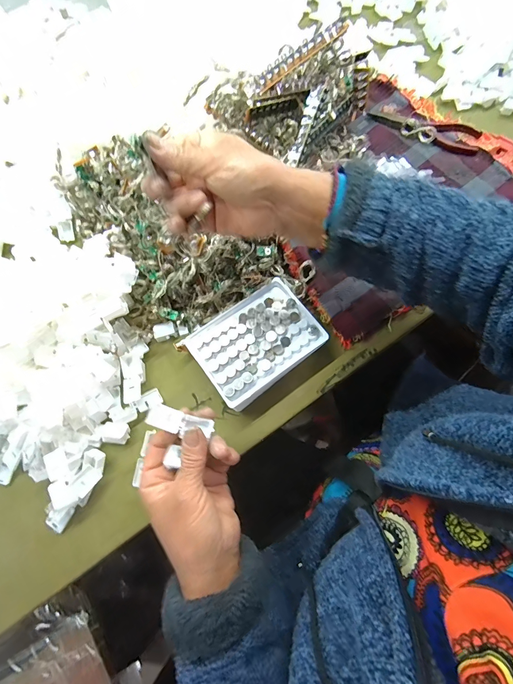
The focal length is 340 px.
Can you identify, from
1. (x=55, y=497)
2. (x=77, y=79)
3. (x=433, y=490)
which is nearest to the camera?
(x=433, y=490)

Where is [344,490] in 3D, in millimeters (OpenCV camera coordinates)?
(104, 175, 398)

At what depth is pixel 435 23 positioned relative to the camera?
573mm

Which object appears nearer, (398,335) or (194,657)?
(194,657)

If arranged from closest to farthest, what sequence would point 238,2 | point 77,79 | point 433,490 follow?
point 433,490 → point 77,79 → point 238,2

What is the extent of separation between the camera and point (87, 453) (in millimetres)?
348

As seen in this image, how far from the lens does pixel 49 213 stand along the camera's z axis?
457mm

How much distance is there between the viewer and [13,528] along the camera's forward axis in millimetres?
345

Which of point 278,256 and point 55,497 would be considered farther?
point 278,256

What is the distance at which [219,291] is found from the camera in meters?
0.380

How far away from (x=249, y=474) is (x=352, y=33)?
756mm

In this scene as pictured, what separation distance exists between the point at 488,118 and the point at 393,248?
1.398ft

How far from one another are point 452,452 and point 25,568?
412 millimetres

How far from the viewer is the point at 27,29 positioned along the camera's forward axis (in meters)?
0.473

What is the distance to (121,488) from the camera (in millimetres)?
351

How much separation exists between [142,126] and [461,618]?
1.837 ft

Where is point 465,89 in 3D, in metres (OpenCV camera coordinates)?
(0.315, -0.381, 0.509)

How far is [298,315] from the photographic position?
0.376 metres

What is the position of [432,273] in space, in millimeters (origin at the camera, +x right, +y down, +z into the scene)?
(143, -56, 275)

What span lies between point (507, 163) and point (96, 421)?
0.607 metres

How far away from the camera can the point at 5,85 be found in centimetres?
47.5

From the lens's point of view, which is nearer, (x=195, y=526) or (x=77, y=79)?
(x=195, y=526)

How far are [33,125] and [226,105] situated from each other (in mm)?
293
